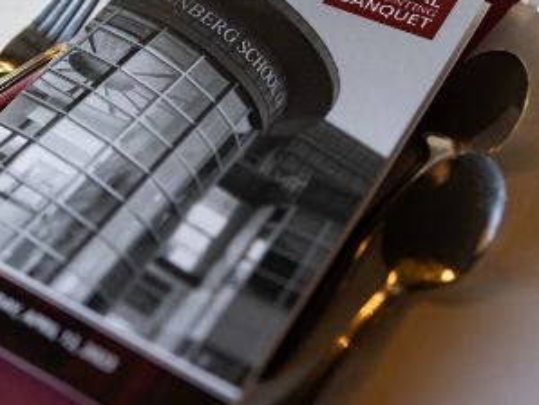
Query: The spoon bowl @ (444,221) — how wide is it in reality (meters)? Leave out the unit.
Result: 0.037
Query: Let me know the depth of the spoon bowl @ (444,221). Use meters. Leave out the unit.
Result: 0.497
